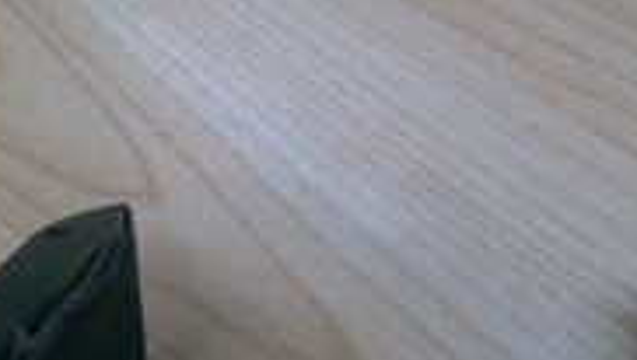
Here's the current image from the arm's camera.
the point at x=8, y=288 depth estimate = 7.3 cm
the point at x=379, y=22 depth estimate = 14.2 cm
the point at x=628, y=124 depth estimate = 13.0 cm
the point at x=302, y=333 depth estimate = 11.6 cm
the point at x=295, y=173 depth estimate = 12.8 cm
